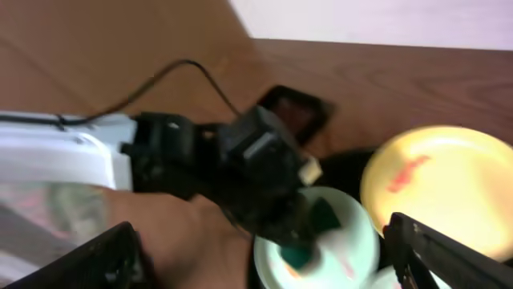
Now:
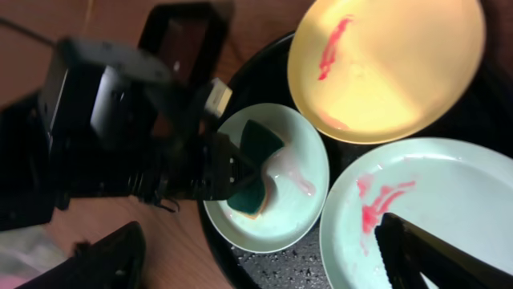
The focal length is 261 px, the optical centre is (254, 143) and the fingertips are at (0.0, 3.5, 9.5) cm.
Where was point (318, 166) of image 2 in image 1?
[365, 259]
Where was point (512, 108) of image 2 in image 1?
out of view
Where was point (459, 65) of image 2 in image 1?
out of view
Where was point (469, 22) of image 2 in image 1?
out of view
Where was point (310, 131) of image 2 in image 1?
[367, 227]
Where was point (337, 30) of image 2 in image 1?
[416, 161]
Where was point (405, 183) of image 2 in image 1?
out of view
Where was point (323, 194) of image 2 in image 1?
[362, 284]
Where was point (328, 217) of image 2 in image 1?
out of view
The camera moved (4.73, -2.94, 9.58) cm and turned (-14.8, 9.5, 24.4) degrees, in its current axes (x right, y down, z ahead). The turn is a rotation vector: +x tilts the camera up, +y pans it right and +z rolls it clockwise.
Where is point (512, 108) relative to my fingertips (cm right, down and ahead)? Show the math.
In image 1: out of view, so can't triangulate
Estimated depth ≈ 21.3 cm
Right of the camera ≈ 21.3 cm
Down from the camera ≈ -2.9 cm
From the fingertips = (right, down, depth) - fingertips = (21.3, -2.9, 21.3) - (0.0, 3.5, 9.5) = (21.3, -6.4, 11.8) cm
Between the fingers? no
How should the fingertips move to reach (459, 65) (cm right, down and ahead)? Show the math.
In image 1: out of view, so can't triangulate
Estimated depth ≈ 21.2 cm
Right of the camera ≈ 16.9 cm
Down from the camera ≈ -6.4 cm
From the fingertips = (right, down, depth) - fingertips = (16.9, -6.4, 21.2) - (0.0, 3.5, 9.5) = (16.9, -9.9, 11.7) cm
Between the fingers? no
